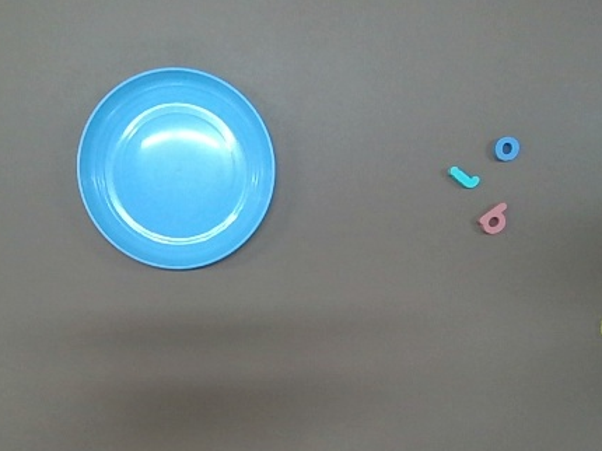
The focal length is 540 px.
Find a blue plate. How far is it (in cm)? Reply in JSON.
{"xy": [177, 156], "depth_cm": 56.0}
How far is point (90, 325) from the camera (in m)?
0.59
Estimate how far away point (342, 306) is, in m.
0.59
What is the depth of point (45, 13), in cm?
53.8
